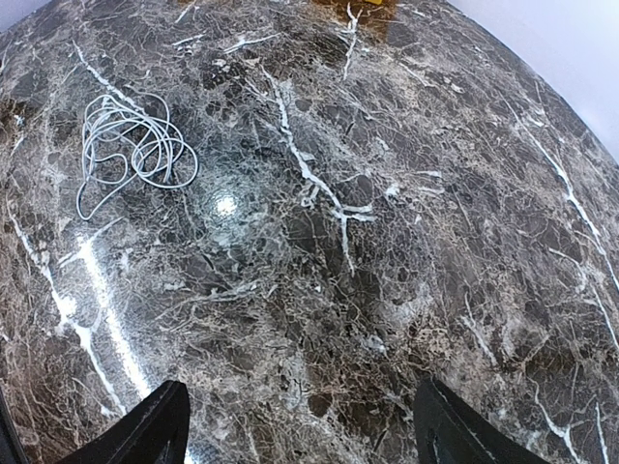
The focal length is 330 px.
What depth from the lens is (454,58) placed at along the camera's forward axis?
0.33 meters

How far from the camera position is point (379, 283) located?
0.23 meters

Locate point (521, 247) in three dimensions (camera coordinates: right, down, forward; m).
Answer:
(0.190, 0.013, 0.242)

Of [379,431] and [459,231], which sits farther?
[459,231]

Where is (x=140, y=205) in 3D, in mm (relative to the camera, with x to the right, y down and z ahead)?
(-130, -22, 248)

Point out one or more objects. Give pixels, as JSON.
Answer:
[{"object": "white cable", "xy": [131, 149]}]

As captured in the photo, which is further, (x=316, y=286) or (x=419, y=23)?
(x=419, y=23)

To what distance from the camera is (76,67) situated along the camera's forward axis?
323mm

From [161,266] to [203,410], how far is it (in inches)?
4.22

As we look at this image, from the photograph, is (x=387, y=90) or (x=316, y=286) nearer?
(x=316, y=286)

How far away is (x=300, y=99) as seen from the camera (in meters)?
0.29

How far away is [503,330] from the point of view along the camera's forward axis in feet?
0.71

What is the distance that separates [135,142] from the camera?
272 millimetres

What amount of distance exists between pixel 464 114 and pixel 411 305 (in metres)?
0.21

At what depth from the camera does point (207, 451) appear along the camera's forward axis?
0.18 meters

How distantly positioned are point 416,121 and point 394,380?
0.23 metres

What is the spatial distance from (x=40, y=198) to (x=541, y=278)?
1.513 feet

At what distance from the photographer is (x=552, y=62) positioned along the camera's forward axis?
0.33 meters
